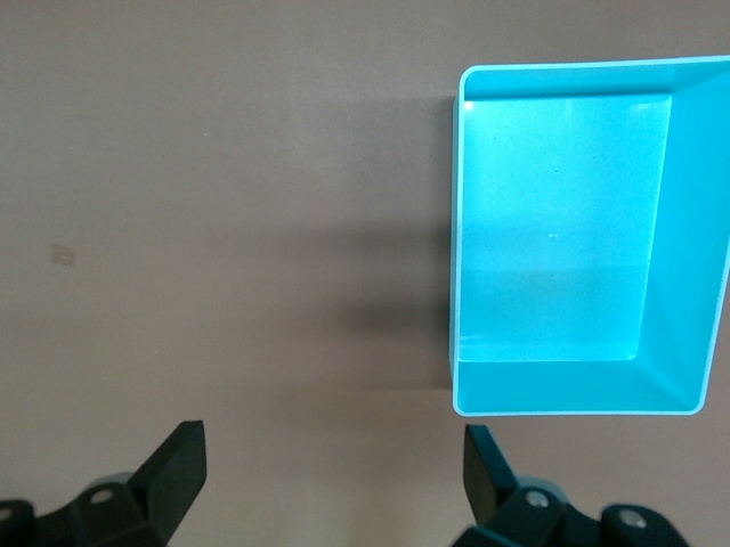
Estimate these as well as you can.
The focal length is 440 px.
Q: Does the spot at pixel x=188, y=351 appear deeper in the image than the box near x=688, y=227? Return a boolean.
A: True
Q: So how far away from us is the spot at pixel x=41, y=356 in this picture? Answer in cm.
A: Roughly 55.3 centimeters
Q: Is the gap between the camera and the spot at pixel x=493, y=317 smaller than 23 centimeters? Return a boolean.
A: False
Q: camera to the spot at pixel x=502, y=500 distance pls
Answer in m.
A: Roughly 0.112 meters
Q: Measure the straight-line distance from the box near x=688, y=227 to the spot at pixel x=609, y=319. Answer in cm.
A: Roughly 13.0 centimeters
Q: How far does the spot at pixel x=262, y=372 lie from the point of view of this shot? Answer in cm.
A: Roughly 54.5 centimeters
